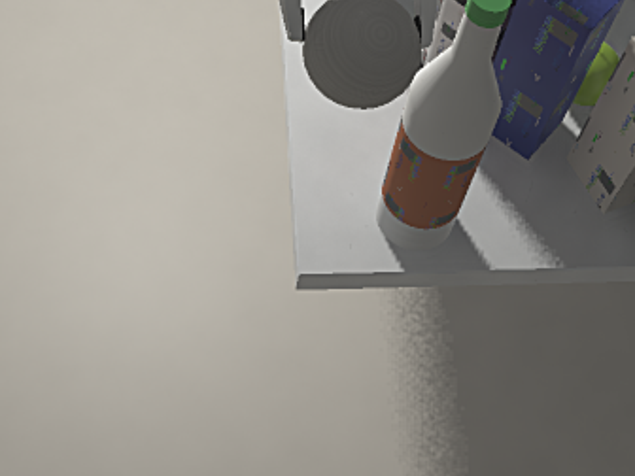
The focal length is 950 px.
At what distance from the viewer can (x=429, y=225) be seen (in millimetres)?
860

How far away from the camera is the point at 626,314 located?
5.570ft

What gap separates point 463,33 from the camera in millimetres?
682

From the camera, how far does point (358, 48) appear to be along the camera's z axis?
19.59 inches

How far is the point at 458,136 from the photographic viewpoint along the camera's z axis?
0.74 meters

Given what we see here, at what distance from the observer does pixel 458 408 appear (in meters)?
1.58

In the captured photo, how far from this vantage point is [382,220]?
893mm

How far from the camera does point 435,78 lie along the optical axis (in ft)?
2.38
